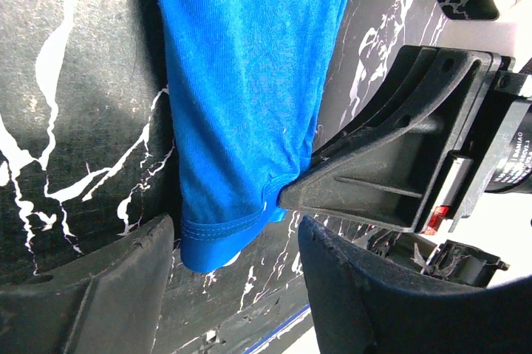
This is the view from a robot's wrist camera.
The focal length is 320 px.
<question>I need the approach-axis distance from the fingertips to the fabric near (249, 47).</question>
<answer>Approximately 0.033 m</answer>
